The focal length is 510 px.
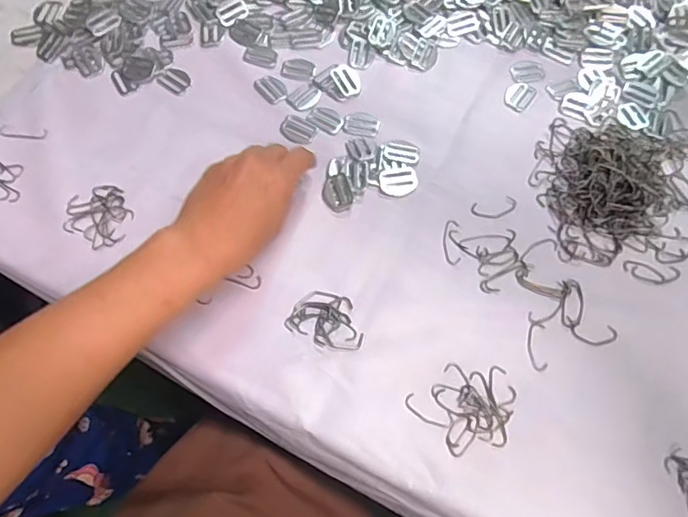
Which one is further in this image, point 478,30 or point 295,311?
point 478,30

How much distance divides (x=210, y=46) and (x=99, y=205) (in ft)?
0.638

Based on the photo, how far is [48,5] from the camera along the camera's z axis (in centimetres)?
51.3

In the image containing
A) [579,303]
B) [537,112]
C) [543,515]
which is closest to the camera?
[543,515]

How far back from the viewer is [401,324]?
15.58 inches

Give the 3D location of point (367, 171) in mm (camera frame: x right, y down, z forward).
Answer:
(20, -75, 443)

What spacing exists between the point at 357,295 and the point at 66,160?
27.9 centimetres

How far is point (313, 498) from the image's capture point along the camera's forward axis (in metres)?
0.431

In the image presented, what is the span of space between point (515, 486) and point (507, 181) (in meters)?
0.247

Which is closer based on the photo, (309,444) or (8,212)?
(309,444)

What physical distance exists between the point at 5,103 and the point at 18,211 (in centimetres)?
12.2

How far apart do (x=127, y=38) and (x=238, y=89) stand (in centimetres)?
12.5

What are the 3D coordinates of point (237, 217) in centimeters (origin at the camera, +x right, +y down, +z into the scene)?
(-7.0, -2.7, 33.5)

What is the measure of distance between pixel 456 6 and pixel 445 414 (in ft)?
1.308

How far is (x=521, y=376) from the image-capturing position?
38.1 cm

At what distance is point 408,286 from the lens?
0.409 m

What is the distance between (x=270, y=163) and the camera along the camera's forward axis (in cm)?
35.6

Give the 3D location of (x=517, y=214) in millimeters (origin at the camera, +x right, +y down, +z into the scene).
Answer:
(148, -37, 436)

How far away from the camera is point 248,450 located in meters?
0.427

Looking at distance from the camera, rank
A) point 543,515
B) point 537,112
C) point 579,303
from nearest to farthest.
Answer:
point 543,515 < point 579,303 < point 537,112

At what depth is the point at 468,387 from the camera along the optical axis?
0.377 metres

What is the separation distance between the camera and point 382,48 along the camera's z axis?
0.502 metres
